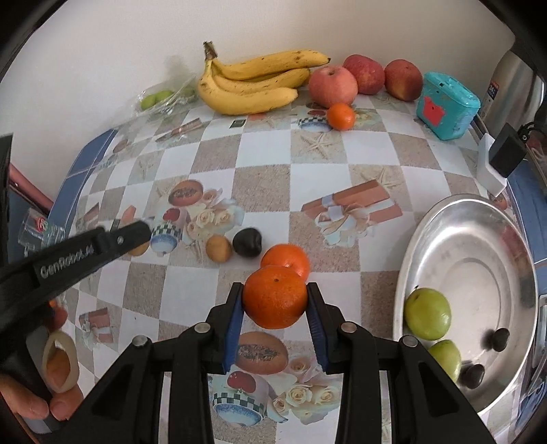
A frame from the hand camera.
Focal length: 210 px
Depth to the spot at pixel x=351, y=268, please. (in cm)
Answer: Depth: 17.6 centimeters.
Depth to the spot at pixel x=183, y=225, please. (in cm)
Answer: Depth: 22.5 centimeters.
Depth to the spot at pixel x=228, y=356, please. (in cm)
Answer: Depth: 6.7 centimeters.
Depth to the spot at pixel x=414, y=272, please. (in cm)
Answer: Depth: 15.2 centimeters.
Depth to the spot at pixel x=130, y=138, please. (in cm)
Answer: Depth: 34.9 centimeters.
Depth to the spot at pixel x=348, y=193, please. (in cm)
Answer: Depth: 20.3 centimeters.
